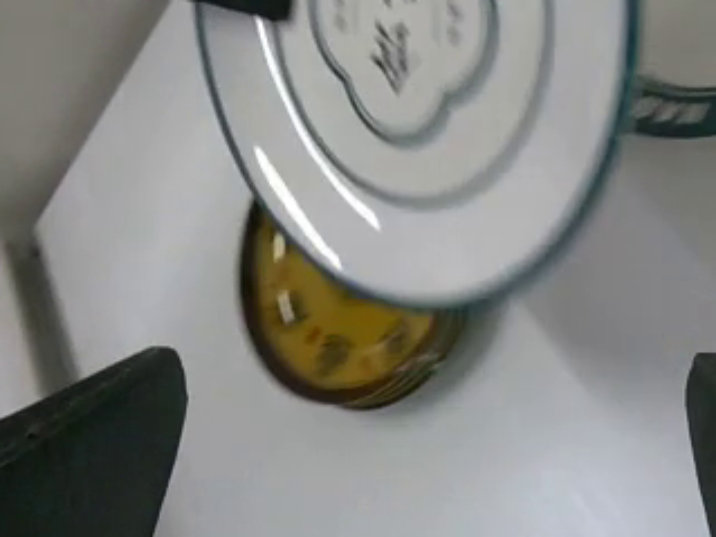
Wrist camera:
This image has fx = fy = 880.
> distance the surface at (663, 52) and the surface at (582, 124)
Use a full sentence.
In the real scene, the surface at (663, 52) and the surface at (582, 124) are separated by 17.2 cm, point to point.
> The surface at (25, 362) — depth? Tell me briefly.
The depth at the surface at (25, 362) is 72.5 cm.
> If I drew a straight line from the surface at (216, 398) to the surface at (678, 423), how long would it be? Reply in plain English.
Straight-line distance, the surface at (216, 398) to the surface at (678, 423): 30.1 cm.
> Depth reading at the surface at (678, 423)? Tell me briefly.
The depth of the surface at (678, 423) is 32.6 cm.
